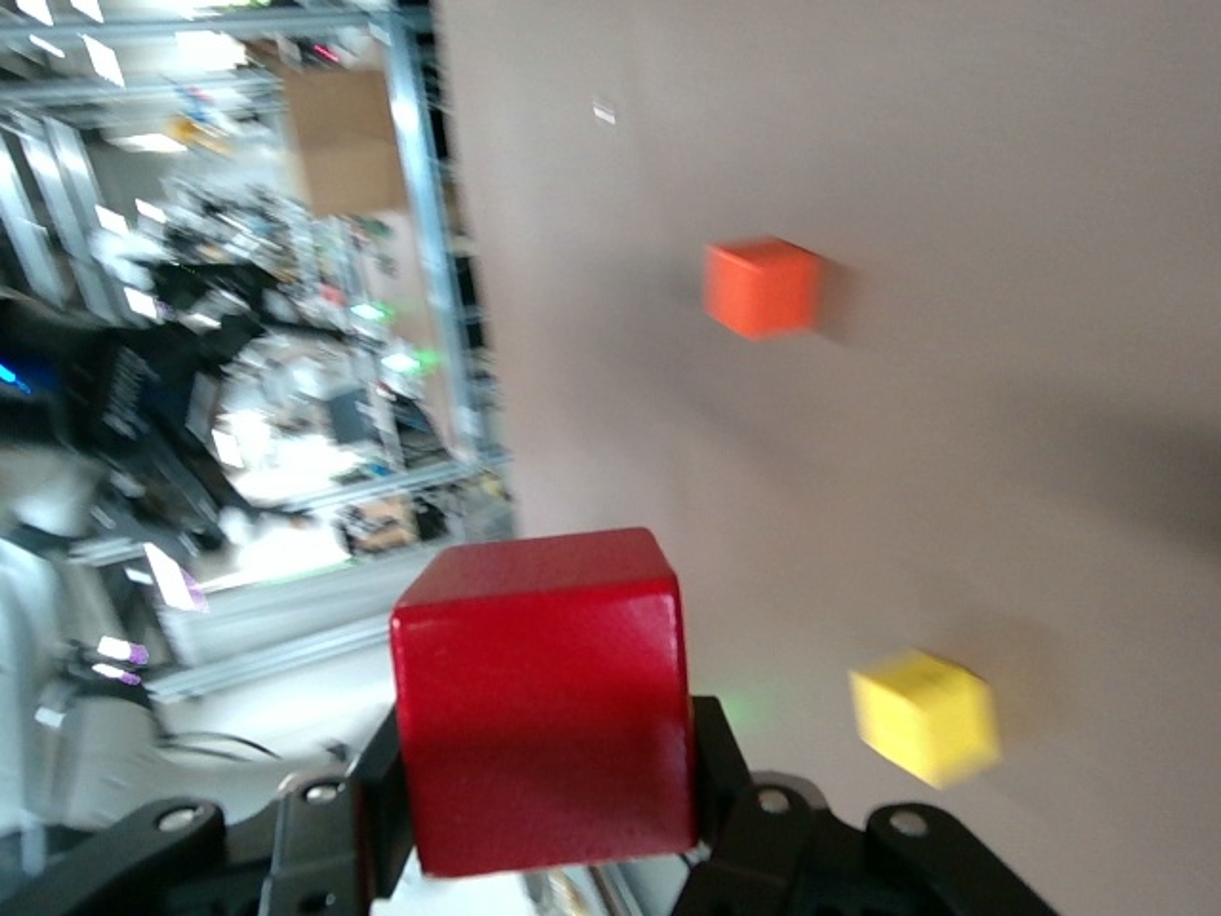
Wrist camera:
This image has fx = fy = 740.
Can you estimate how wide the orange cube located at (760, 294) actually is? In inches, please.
2.9
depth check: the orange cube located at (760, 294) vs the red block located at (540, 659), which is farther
orange cube
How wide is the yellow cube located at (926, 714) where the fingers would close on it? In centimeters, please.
7.5
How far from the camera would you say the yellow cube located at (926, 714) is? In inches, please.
15.8
